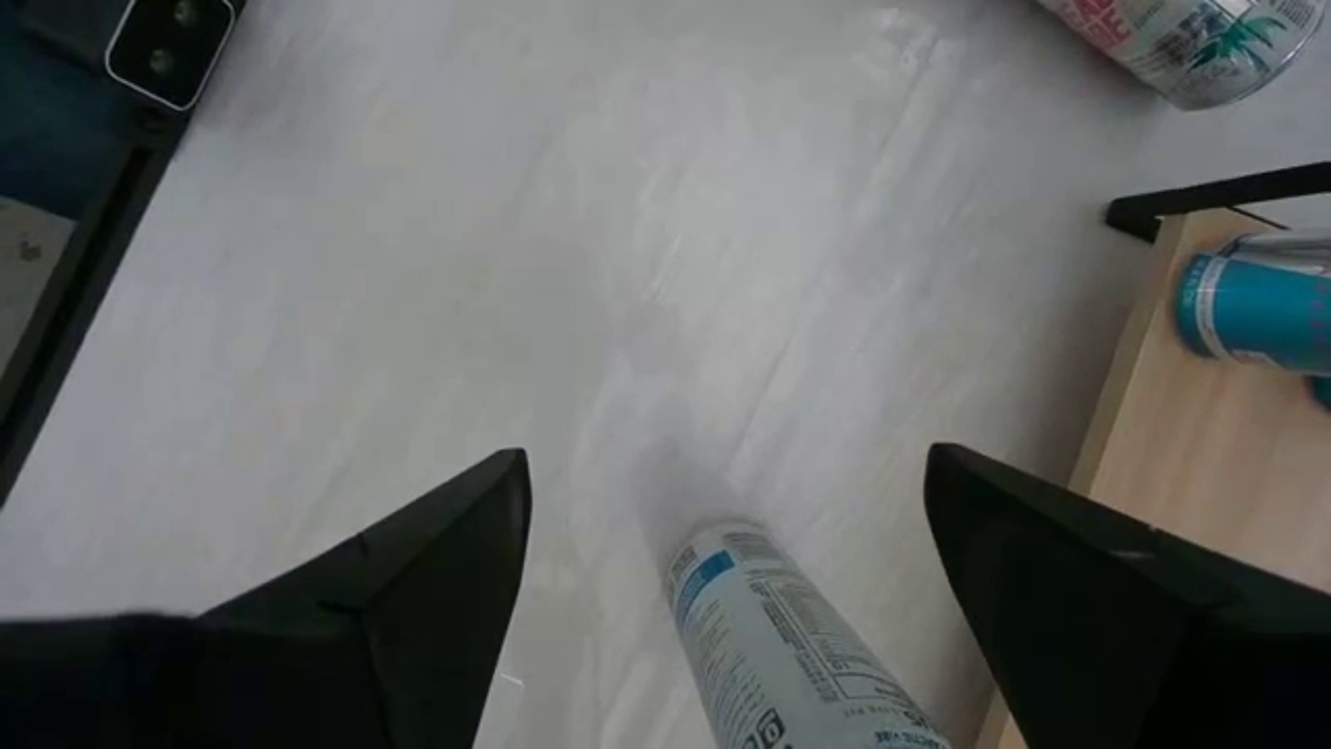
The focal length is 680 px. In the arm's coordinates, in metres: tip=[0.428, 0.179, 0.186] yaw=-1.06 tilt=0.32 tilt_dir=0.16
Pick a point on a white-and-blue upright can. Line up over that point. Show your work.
White-and-blue upright can: pixel (801, 646)
Going straight down, the gripper lands at: (635, 392)
Offset right in the image ≈ 0.043 m
Offset up in the image ≈ -0.070 m
Image right, in the arm's axes = (cos(yaw), sin(yaw)) = (cos(-1.06), sin(-1.06)) = (0.489, -0.872)
Image up, in the arm's axes = (-sin(yaw), cos(yaw)) = (0.872, 0.489)
Move = offset right × image right + offset up × image up = 0.043 × (0.489, -0.872) + (-0.070) × (0.872, 0.489) = (-0.040, -0.072) m
Goal = tip + move = (0.428, 0.179) + (-0.040, -0.072) = (0.388, 0.107) m
Length of the move = √((-0.040)² + (-0.072)²) = 0.082 m
Lined up already (within 0.02 m)? 0.082 ≥ 0.02, so no
